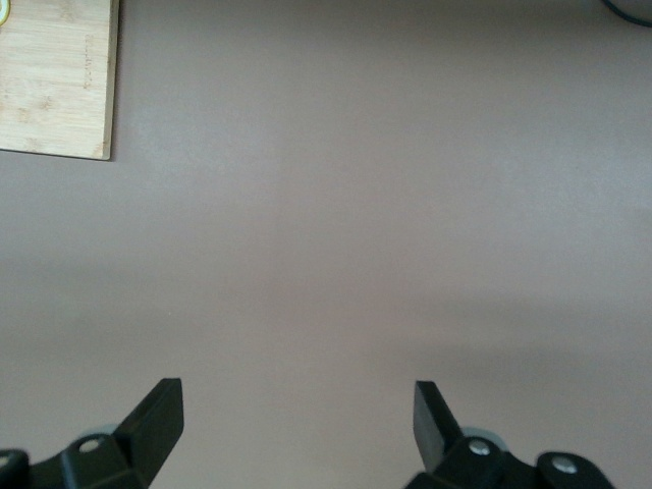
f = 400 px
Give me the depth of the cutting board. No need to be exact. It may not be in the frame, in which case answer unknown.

509 millimetres.

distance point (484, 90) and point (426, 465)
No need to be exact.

487 millimetres.

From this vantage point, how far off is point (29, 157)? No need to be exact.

533 millimetres.

